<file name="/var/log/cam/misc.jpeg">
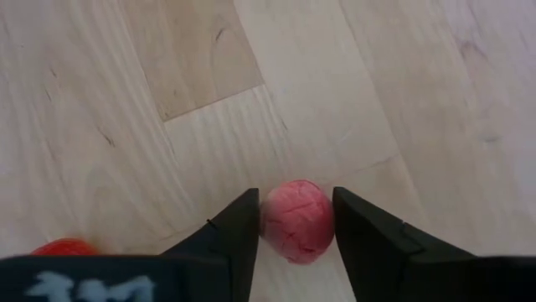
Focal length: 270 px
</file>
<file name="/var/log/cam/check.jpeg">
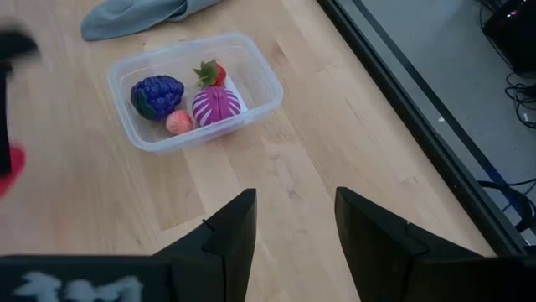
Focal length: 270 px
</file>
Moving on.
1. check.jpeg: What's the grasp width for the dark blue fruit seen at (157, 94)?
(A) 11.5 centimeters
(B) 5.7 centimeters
(B) 5.7 centimeters
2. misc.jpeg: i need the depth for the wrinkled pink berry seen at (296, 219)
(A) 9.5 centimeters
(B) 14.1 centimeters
(A) 9.5 centimeters
